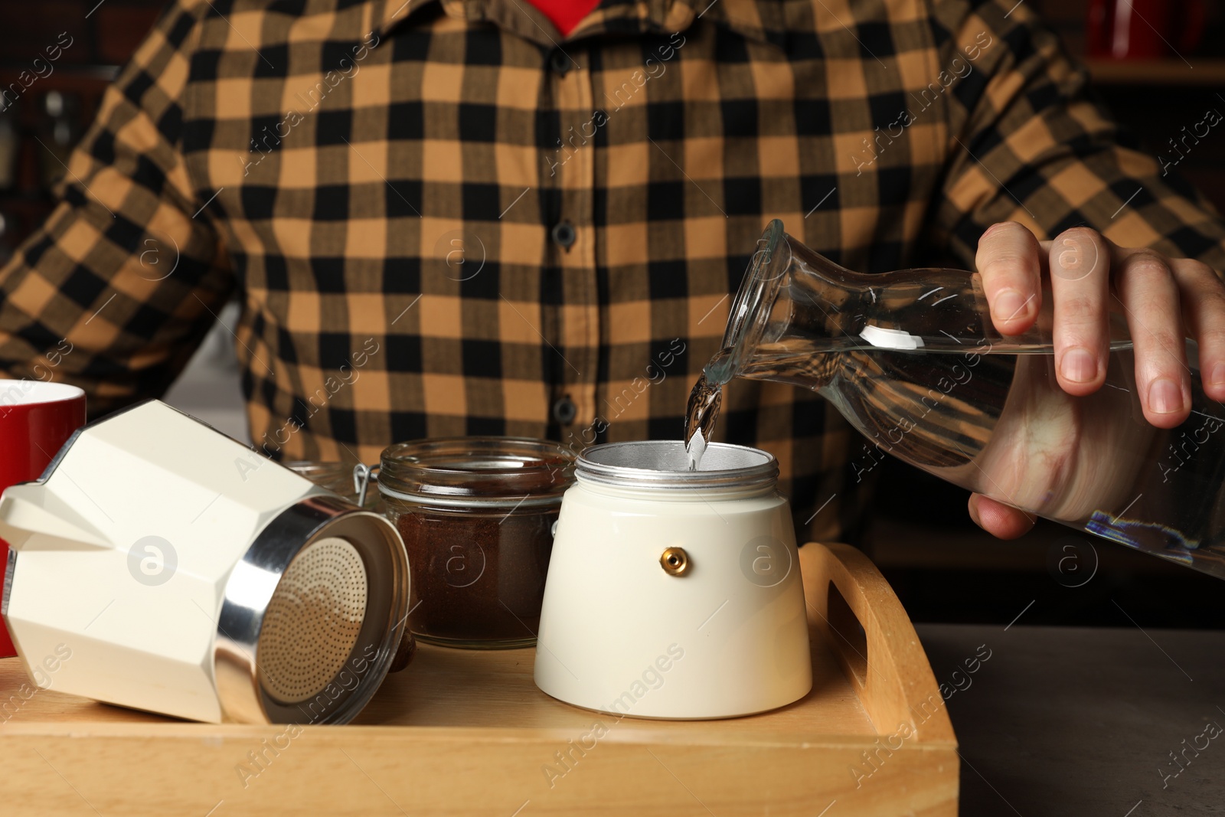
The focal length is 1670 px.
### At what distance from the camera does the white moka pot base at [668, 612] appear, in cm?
54.7

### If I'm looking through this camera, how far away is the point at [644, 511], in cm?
55.0

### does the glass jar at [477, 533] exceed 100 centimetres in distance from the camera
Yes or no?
No.

